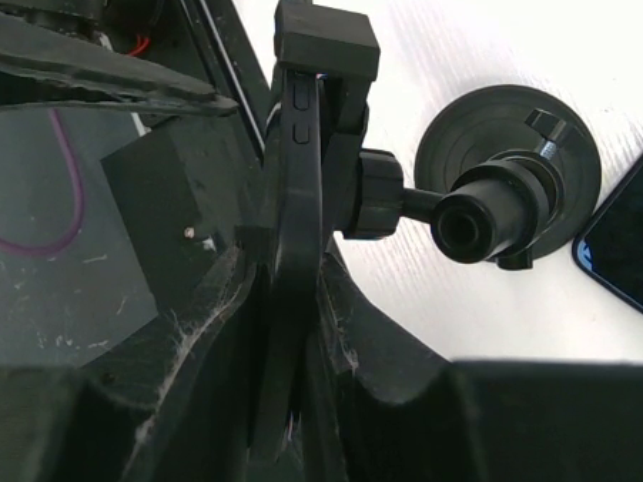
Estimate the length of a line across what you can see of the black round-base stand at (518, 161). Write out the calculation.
Real size ≈ 10.8 cm
Endpoints: (439, 114), (593, 207)
Size in pixels = √((593 − 439)² + (207 − 114)²) = 180 px
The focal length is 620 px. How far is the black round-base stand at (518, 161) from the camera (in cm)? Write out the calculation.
Depth = focal length × real size / size in pixels = 620 × 10.8 / 180 = 37.2 cm
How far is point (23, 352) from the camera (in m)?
0.555
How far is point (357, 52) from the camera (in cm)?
13.2
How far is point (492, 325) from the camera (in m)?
0.403
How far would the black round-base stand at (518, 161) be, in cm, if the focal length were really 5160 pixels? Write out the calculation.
Depth = focal length × real size / size in pixels = 5160 × 10.8 / 180 = 309.6 cm
